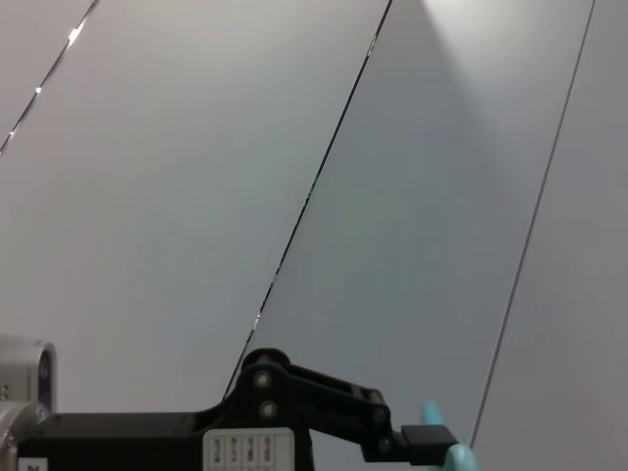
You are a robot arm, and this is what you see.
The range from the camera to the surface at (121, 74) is 29.9 in.
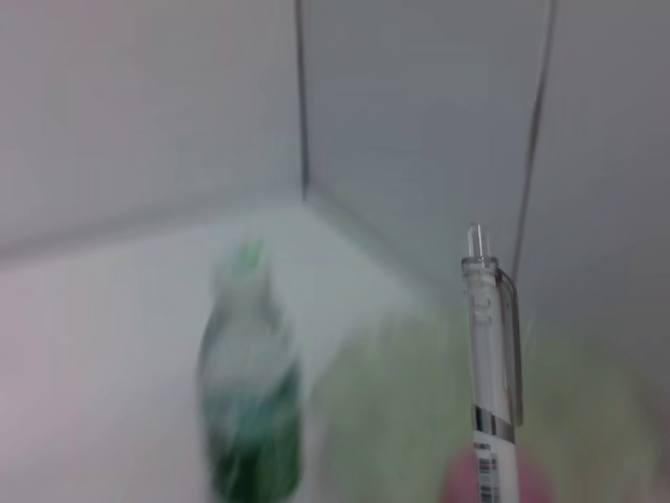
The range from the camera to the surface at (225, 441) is 14.1 in.
